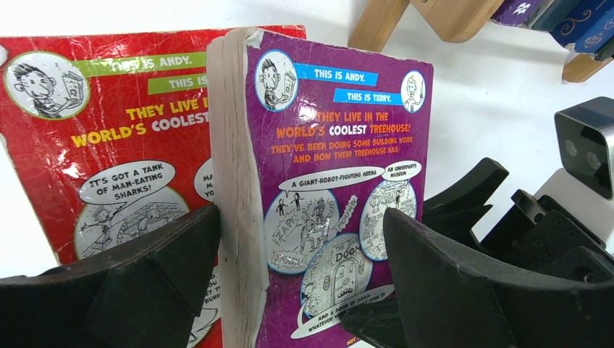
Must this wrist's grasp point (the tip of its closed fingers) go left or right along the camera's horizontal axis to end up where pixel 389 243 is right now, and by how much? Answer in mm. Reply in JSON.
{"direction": "right", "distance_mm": 39}

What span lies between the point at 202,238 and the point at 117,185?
4.0 centimetres

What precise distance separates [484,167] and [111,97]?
0.22 metres

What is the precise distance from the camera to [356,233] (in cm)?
16.3

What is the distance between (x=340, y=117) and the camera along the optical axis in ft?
0.46

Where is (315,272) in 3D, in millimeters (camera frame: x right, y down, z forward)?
(2, 46, 154)

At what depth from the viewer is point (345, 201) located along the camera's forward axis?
15.4 centimetres

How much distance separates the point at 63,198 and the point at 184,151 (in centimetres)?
4.7

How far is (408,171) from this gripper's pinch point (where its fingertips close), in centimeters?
6.9

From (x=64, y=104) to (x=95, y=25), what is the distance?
0.362 ft

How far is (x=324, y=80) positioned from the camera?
0.13 meters

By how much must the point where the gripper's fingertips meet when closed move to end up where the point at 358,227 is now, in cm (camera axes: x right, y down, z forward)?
(3.0, 0.9, 1.4)

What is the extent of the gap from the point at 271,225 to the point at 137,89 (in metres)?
0.08

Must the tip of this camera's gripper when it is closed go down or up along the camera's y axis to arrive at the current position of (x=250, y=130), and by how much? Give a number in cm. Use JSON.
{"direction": "up", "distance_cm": 3.4}

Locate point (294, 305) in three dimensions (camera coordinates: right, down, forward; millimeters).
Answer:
(-8, 62, 152)

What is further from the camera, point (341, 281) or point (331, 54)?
point (341, 281)

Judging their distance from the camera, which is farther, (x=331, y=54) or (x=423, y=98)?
(x=423, y=98)

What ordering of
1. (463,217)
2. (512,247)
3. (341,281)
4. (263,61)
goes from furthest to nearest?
1. (463,217)
2. (512,247)
3. (341,281)
4. (263,61)

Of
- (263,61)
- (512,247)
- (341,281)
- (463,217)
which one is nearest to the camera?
(263,61)

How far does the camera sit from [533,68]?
387 millimetres

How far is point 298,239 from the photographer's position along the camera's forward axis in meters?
0.14

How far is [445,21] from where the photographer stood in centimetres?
17.8

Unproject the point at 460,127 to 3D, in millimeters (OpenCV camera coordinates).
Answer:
(168, -56, 351)

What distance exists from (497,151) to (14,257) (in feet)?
1.54

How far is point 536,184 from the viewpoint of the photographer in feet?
1.47

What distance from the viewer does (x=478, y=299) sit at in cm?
6.2

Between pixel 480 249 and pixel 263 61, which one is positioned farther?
pixel 480 249
